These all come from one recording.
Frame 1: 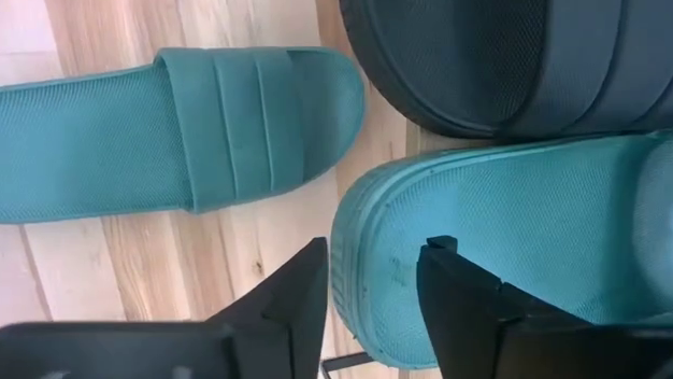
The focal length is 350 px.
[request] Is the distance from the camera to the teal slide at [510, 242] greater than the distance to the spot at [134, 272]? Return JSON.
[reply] {"estimate": false}
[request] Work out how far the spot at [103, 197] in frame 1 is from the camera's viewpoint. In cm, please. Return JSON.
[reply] {"estimate_cm": 22.7}
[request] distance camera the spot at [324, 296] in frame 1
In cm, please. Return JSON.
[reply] {"estimate_cm": 9.1}
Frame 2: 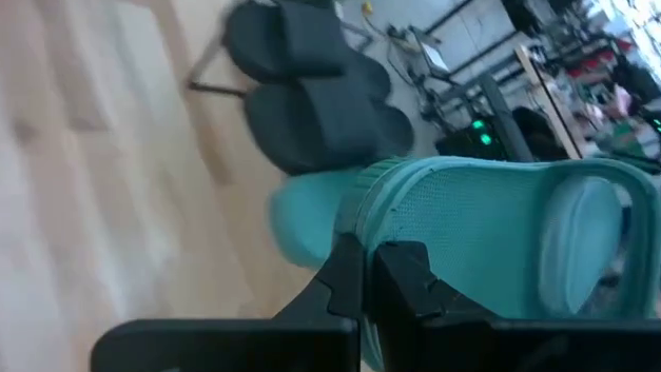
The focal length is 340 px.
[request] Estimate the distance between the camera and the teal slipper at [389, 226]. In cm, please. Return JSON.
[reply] {"estimate_cm": 10.9}
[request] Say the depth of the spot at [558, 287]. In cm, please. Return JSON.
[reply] {"estimate_cm": 15.8}
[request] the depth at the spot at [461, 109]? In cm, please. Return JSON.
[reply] {"estimate_cm": 303.0}
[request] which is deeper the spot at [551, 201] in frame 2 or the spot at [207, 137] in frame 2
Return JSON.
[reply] {"estimate": "spot at [207, 137] in frame 2"}
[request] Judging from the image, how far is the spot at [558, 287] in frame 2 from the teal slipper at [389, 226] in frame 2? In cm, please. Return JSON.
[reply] {"estimate_cm": 10.7}
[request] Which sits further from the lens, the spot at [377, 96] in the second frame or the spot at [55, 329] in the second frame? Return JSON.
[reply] {"estimate": "spot at [377, 96] in the second frame"}
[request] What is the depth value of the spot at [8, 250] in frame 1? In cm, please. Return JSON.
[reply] {"estimate_cm": 23.4}
